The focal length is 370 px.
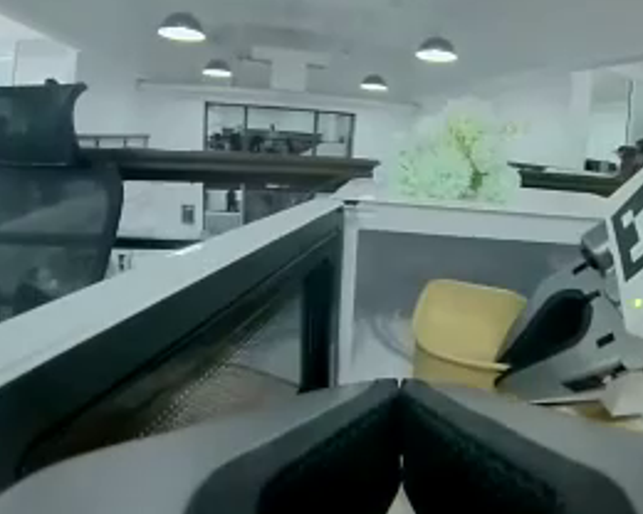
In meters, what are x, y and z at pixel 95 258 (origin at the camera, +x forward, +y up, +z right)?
(0.649, -0.012, -0.407)

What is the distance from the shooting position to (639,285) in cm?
14.3

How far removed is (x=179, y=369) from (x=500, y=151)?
0.37 m

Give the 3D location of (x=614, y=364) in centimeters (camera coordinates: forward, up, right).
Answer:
(18.2, -7.2, 17.1)

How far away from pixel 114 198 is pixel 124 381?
2.039 ft

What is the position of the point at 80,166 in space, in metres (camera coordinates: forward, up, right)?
(0.661, 0.155, -0.464)

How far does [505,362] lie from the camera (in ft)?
0.92

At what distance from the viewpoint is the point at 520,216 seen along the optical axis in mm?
343

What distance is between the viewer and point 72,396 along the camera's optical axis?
0.355ft

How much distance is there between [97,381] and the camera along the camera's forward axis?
0.12 m

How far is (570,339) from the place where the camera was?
226 millimetres

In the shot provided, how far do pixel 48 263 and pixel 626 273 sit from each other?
83.1cm

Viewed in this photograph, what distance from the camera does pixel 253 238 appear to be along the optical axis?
236 millimetres

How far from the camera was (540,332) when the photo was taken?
0.26 m

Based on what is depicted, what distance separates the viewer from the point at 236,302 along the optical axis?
0.652ft
